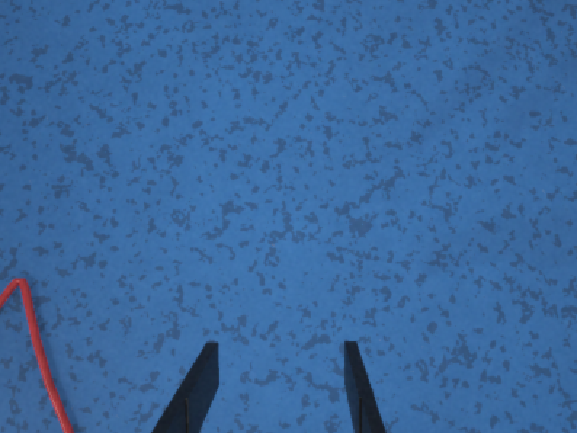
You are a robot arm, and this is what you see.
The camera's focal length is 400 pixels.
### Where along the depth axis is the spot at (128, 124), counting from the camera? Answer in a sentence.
Looking through the camera, the spot at (128, 124) is about 293mm away.

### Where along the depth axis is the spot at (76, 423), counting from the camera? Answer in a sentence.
Looking through the camera, the spot at (76, 423) is about 249mm away.

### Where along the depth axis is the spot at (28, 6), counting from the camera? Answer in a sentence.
Looking through the camera, the spot at (28, 6) is about 315mm away.

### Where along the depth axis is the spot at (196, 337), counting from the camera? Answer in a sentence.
Looking through the camera, the spot at (196, 337) is about 260mm away.

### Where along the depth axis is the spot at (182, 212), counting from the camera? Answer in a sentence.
Looking through the camera, the spot at (182, 212) is about 278mm away.

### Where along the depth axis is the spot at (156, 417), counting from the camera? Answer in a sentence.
Looking through the camera, the spot at (156, 417) is about 249mm away.

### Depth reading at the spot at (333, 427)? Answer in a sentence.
The z-distance from the camera to the spot at (333, 427) is 247mm.

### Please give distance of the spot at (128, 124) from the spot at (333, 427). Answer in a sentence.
The estimated distance from the spot at (333, 427) to the spot at (128, 124) is 251mm.

